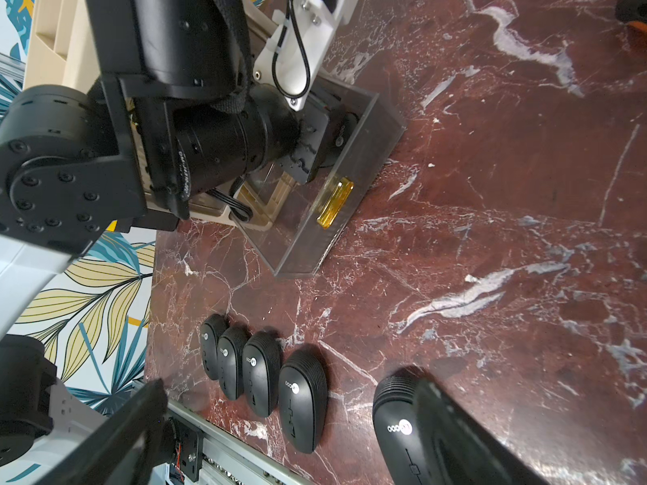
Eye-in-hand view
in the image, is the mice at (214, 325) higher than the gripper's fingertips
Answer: yes
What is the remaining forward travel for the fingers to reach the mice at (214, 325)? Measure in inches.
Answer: 11
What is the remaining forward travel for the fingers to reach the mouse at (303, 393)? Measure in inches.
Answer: 5
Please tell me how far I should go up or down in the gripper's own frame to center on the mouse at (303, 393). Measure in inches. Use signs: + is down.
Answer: 7
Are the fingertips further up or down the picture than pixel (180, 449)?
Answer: up
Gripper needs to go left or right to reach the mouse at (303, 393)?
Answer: right
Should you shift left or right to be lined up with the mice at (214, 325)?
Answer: left
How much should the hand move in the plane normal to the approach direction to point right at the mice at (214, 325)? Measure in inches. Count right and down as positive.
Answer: -5, 9
